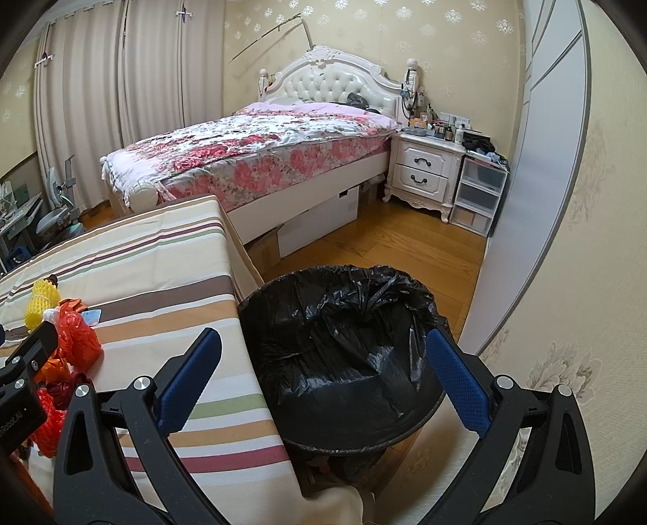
Estimate the camera's range to the bin at pixel column 351, row 363. A rough figure will do.
33 cm
The surface at column 176, row 100 — depth? A rough figure will do.
209 cm
If I'm looking through this camera, how far away is the surface at column 264, row 94? A rough figure will do.
242 cm
Quick one: the surface at column 263, row 357 or the surface at column 214, row 276, which is farther out from the camera?
The surface at column 263, row 357
The surface at column 244, row 67 is how far from the camera? A rough figure will do.
240 cm
